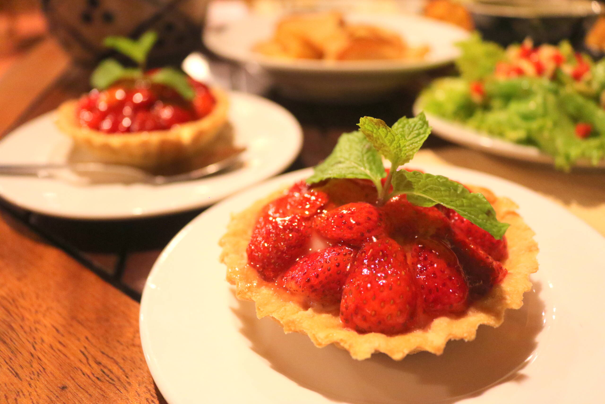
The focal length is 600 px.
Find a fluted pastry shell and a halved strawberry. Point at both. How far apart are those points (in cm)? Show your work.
Fluted pastry shell: pixel (381, 341), depth: about 17.9 cm
Halved strawberry: pixel (378, 290), depth: about 18.1 cm
Offset across the image: about 1.5 cm
Depth offset = 18.1 - 17.9 = 0.2 cm
Straight-line distance = sqrt(offset across the image^2 + depth offset^2) = sqrt(1.5^2 + 0.2^2) = 1.5 cm
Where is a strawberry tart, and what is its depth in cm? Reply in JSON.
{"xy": [380, 251], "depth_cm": 18.9}
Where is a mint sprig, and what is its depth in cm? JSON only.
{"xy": [404, 182], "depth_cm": 20.1}
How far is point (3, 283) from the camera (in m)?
0.236
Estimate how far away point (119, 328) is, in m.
0.212
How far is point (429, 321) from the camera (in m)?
0.189
